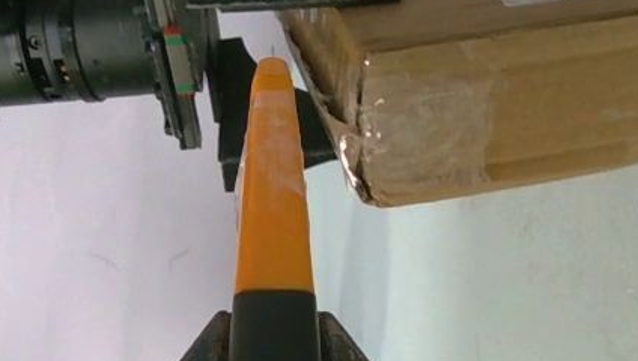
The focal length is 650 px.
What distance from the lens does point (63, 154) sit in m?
0.786

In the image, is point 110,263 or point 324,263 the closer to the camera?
point 324,263

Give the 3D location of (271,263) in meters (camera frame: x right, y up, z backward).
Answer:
(-0.009, -0.016, -0.120)

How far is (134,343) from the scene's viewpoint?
806mm

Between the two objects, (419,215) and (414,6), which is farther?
(419,215)

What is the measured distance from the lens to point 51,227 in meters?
0.774

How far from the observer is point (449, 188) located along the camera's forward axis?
10.67 inches

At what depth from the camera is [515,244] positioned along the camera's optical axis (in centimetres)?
41.4

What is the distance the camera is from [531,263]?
398 millimetres

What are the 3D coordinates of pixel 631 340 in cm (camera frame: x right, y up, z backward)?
(15.5, -8.0, -32.5)

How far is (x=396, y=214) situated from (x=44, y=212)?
45.4cm

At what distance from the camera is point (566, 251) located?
1.228 ft

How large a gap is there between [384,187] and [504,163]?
50 millimetres

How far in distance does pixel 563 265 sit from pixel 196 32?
24.1 centimetres

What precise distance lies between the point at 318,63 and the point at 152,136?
1.940ft

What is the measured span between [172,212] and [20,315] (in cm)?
22.5

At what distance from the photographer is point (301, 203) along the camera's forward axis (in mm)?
136

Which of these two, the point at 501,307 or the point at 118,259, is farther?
the point at 118,259

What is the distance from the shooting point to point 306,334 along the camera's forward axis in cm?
10.7

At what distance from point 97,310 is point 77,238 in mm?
94

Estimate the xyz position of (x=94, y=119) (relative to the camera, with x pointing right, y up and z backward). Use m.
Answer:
(-0.281, 0.075, -0.803)

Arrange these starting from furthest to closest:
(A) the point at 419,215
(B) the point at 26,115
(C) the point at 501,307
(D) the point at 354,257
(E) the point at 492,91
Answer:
(B) the point at 26,115 → (D) the point at 354,257 → (A) the point at 419,215 → (C) the point at 501,307 → (E) the point at 492,91

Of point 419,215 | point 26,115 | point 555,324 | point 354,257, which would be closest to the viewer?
point 555,324
